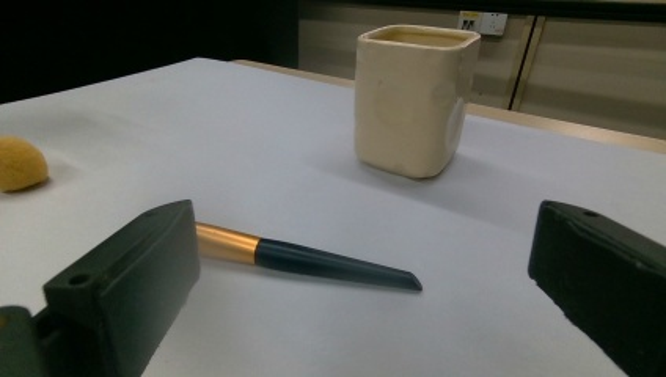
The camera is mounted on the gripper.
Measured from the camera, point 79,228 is 24.2 centimetres away.
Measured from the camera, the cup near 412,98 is 24.9 centimetres away.
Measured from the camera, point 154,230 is 7.0 centimetres away.
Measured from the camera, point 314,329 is 17.4 centimetres away.
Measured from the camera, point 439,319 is 17.8 centimetres away.
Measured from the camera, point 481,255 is 21.6 centimetres away.
